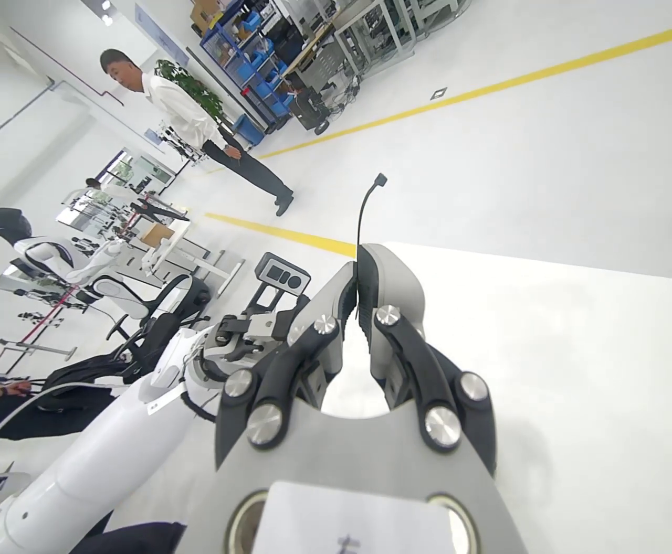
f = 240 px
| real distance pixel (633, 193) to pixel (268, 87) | 5.23 m |
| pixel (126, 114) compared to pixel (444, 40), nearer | Pixel (444, 40) |
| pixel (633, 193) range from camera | 0.93 m |
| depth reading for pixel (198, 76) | 4.34 m |
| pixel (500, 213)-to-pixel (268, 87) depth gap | 3.10 m |
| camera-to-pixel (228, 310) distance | 2.30 m |
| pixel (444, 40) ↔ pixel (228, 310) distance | 3.69 m |
